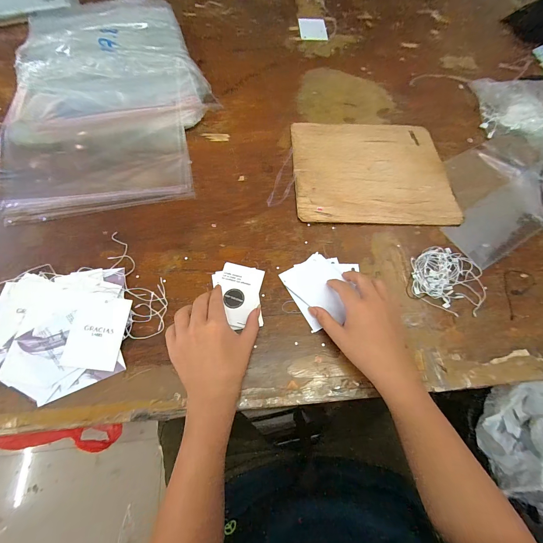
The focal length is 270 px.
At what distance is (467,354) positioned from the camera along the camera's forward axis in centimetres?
37.6

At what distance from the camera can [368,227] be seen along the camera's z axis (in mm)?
464

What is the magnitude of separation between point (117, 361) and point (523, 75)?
42.76 inches

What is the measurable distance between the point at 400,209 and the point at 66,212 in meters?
0.562

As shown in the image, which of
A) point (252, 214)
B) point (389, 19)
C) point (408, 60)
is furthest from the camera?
point (389, 19)

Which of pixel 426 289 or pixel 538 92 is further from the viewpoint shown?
pixel 538 92

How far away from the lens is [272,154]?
526 millimetres

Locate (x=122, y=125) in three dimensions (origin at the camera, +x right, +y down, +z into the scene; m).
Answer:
(-0.281, -0.276, 0.516)

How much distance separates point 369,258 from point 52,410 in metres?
0.473

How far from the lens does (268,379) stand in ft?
1.159

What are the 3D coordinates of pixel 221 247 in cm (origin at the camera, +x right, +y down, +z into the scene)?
(-7.9, -3.8, 43.4)

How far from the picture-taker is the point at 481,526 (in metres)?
0.271

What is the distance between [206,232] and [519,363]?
49.3 cm

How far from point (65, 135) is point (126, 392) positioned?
0.474 meters

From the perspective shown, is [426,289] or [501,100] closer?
[426,289]

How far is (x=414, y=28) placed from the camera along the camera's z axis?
0.745 m

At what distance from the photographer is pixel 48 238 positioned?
42.8cm

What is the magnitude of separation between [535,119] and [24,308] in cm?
95.9

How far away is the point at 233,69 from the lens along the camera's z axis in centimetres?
62.8

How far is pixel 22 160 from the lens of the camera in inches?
18.70

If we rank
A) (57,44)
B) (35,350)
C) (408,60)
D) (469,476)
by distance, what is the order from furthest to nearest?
1. (408,60)
2. (57,44)
3. (35,350)
4. (469,476)

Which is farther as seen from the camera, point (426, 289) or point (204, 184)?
point (204, 184)

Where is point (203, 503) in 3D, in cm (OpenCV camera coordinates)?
(-7.1, 24.4, 28.7)
